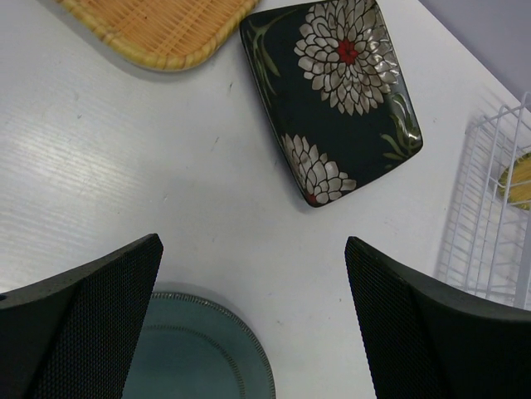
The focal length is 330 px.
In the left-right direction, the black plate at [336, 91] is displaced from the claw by 3.2in right.
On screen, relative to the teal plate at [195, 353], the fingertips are higher.
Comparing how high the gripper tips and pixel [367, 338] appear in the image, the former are higher.
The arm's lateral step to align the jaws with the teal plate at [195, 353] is 2.0in left.
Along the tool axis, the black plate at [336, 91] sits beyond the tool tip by 9.4in.
